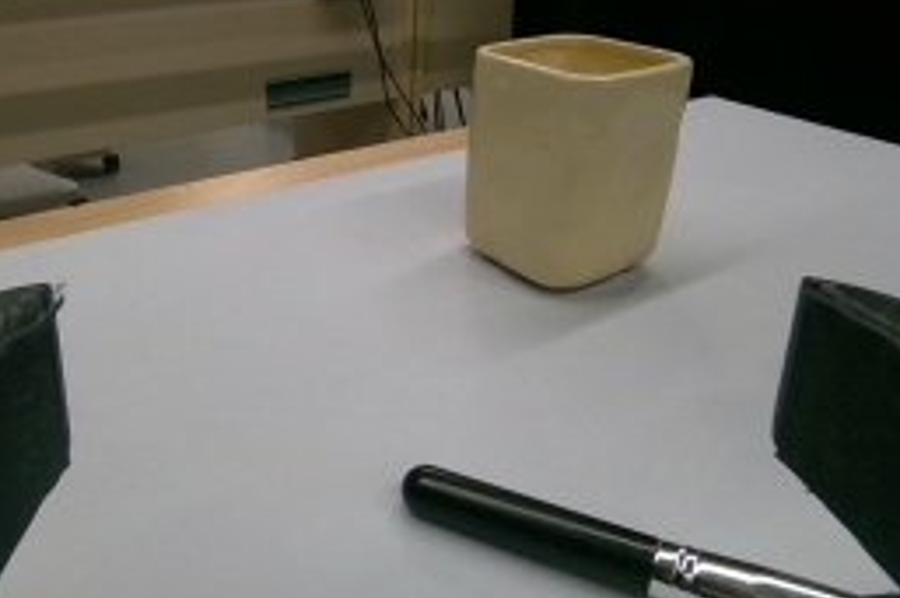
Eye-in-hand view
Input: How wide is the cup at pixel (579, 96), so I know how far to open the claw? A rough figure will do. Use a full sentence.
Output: Width-wise, the cup at pixel (579, 96) comes in at 10 cm.
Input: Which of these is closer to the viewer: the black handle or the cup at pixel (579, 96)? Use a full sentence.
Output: Of the black handle and the cup at pixel (579, 96), the one in front from the camera's view is the black handle.
